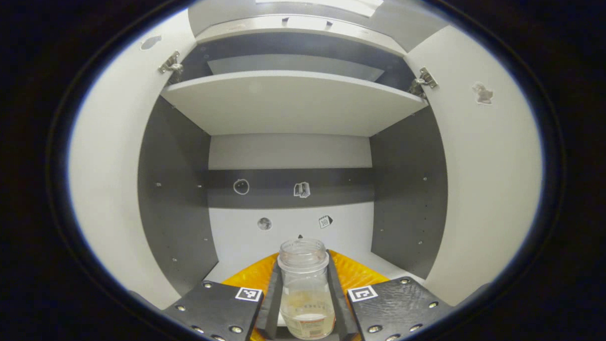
hey which is further back, the surface at [199, 249] or the bottle at [304, 288]
Tell me briefly. -> That would be the surface at [199, 249].
hey which is further back, the cabinet at [290, 104] or the surface at [271, 219]
Tell me briefly. -> That would be the surface at [271, 219].
hey which is further back, the surface at [216, 92] or the surface at [356, 166]
Tell me briefly. -> That would be the surface at [356, 166].
hey which is further back, the surface at [323, 75] or the surface at [225, 158]
Tell me briefly. -> That would be the surface at [225, 158].
If you stretched a string from the cabinet at [290, 104] straight to the surface at [225, 158], how long would it be? Roughly is fine. Tell me briefly. -> I'd say 250 mm.
Let me know the depth of the surface at [404, 250]. Roughly is fine. Tell me briefly. -> 295 mm or so.
